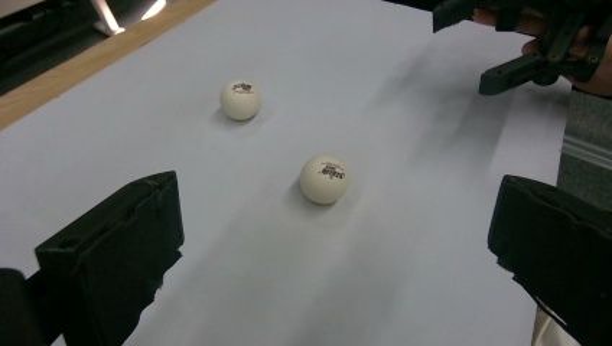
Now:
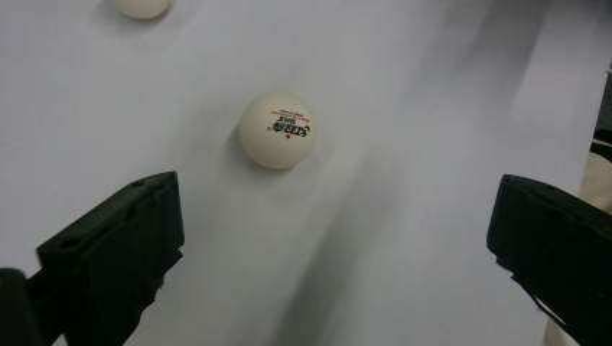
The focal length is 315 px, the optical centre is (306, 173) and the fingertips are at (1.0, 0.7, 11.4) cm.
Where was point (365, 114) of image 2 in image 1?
[383, 175]
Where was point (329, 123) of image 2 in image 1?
[358, 178]
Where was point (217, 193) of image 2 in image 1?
[281, 221]
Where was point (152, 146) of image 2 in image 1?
[240, 194]
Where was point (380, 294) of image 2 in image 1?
[398, 294]
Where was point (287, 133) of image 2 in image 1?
[330, 176]
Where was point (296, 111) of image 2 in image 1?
[336, 163]
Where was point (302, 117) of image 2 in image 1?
[340, 167]
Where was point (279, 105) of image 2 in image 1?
[325, 159]
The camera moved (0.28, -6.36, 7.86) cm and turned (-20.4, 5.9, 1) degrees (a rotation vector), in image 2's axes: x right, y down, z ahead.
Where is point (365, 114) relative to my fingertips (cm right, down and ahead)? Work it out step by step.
Same point in image 1: (383, 175)
Lens distortion: small
Corrected for the turn = (383, 175) rotated by (20.4, -5.9, -1) degrees = (352, 58)
Parallax in y = 58 - 114 = -56 px
Pixels from centre = 58 - 173 = -115 px
Depth = (focal length · move down - pixels from centre · move ahead) / parallax = (315 · (-6.36) - (-115) · 7.86) / (-56) = (-2003.4 - (-903.9)) / (-56) = -1099.5 / (-56) = 19.6 cm
Right of the camera = (x - centre x) · depth / focal length = (365 - 306) · 19.6 / 315 = 3.7 cm
Down from the camera = (y - centre y) · depth / focal length = (114 - 173) · 19.6 / 315 = -3.7 cm
Offset = (right, down, depth) - fingertips = (3.7, -3.7, 19.6) - (1.0, 0.7, 11.4) = (2.7, -4.4, 8.2) cm
Would the fingertips close on that exact spot? no
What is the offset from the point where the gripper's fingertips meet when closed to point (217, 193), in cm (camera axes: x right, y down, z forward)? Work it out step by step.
Same point in image 1: (281, 221)
Lens distortion: small
Corrected for the turn = (281, 221) rotated by (20.4, -5.9, -1) degrees = (247, 108)
Parallax in y = 108 - 193 = -85 px
Pixels from centre = 108 - 173 = -65 px
Depth = (focal length · move down - pixels from centre · move ahead) / parallax = (315 · (-6.36) - (-65) · 7.86) / (-85) = (-2003.4 - (-510.9)) / (-85) = -1492.5 / (-85) = 17.6 cm
Right of the camera = (x - centre x) · depth / focal length = (217 - 306) · 17.6 / 315 = -5.0 cm
Down from the camera = (y - centre y) · depth / focal length = (193 - 173) · 17.6 / 315 = 1.1 cm
Offset = (right, down, depth) - fingertips = (-5.0, 1.1, 17.6) - (1.0, 0.7, 11.4) = (-6.0, 0.4, 6.2) cm
Would the fingertips close on that exact spot? no
